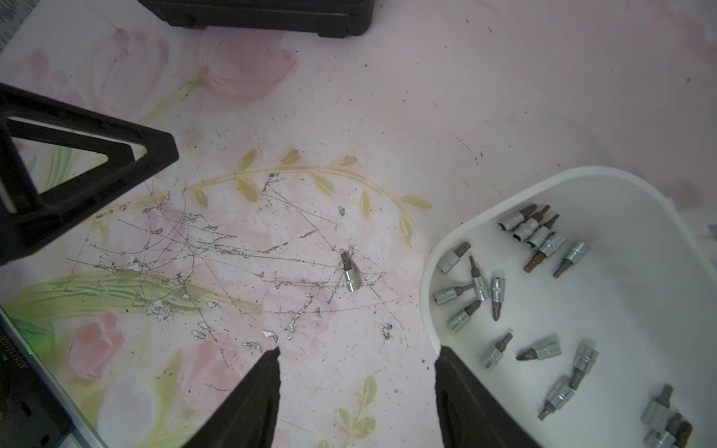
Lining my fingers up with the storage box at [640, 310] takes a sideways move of 0.22 m to the right.
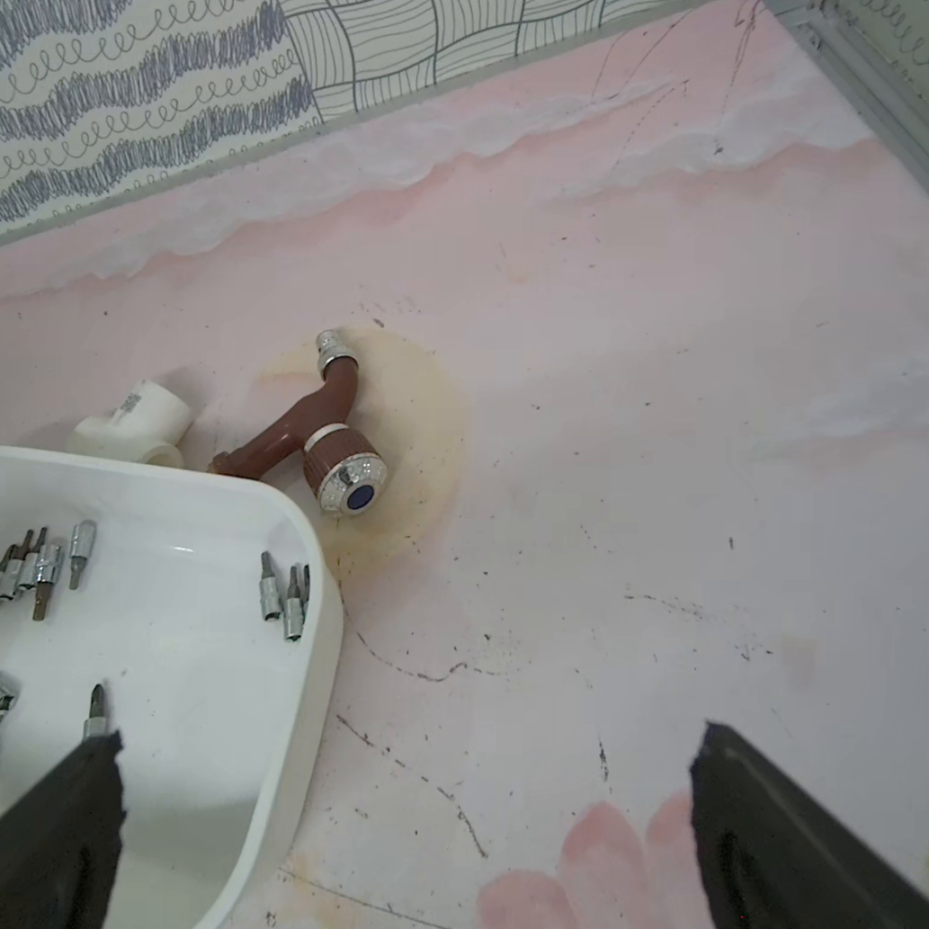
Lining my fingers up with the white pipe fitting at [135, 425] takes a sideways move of 0.15 m to the left.
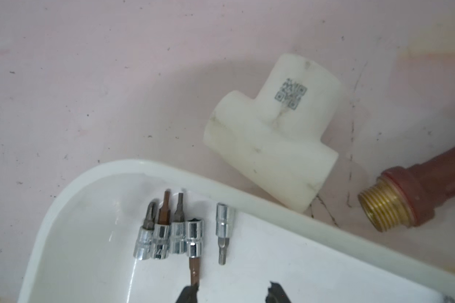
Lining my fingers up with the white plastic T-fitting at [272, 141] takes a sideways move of 0.02 m to the right.
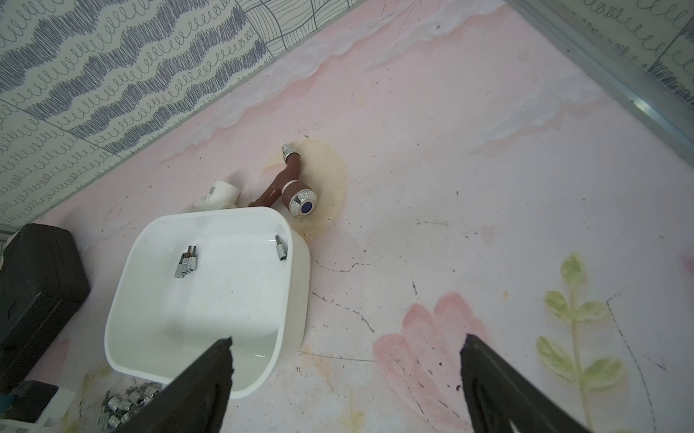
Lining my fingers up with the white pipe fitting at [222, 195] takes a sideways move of 0.17 m to the left.
